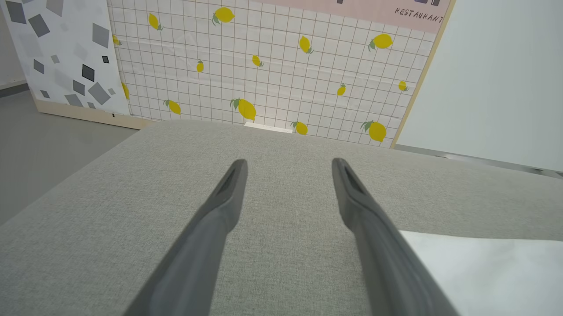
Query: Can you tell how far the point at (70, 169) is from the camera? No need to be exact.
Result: About 78 centimeters
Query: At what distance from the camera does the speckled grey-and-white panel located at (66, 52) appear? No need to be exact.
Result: About 88 centimeters
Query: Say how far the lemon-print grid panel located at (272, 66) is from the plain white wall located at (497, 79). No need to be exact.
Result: About 100 centimeters
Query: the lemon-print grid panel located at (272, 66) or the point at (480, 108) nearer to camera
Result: The lemon-print grid panel located at (272, 66)
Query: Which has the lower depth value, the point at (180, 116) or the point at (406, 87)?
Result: The point at (406, 87)
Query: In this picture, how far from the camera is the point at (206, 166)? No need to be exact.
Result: About 31 centimeters
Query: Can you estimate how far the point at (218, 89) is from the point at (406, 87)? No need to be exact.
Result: About 77 centimeters
